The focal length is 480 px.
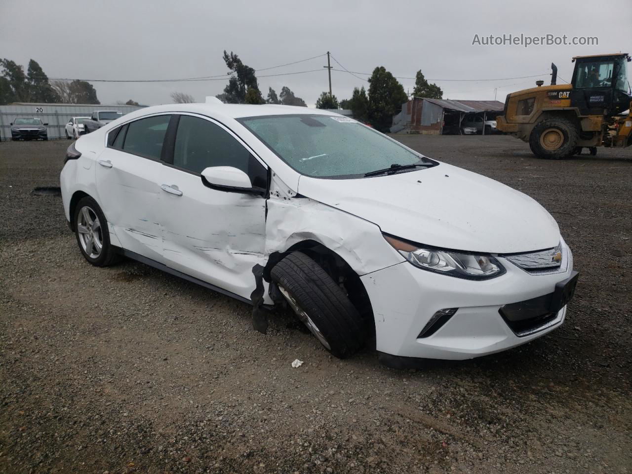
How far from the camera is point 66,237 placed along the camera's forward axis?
5.65 m

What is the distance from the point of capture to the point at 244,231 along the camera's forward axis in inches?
124

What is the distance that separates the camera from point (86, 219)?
4531 millimetres

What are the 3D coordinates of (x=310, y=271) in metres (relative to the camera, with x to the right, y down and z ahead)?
(-0.03, 0.19, 2.74)

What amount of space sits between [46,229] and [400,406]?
17.1ft

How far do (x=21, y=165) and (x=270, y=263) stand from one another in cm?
1305

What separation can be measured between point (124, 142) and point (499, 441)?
11.9 ft

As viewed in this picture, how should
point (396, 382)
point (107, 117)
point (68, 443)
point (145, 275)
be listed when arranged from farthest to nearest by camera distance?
point (107, 117) → point (145, 275) → point (396, 382) → point (68, 443)

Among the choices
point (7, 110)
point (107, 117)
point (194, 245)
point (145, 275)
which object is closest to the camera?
point (194, 245)

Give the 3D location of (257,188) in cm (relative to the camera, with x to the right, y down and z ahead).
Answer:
(-37, -30, 305)

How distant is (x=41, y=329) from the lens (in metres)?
3.40

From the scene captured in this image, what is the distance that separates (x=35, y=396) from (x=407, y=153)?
3047mm

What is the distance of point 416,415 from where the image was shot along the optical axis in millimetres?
2424

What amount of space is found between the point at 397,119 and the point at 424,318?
147 ft

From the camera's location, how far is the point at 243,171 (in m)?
3.15

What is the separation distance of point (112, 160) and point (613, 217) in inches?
239

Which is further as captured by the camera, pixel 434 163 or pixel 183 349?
pixel 434 163

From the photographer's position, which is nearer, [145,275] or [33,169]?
[145,275]

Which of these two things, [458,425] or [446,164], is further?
[446,164]

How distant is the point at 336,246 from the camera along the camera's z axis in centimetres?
265

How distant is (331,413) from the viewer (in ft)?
8.07

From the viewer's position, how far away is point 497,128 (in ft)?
48.6

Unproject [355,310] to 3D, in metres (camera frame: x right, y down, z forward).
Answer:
(0.22, 0.41, 2.69)
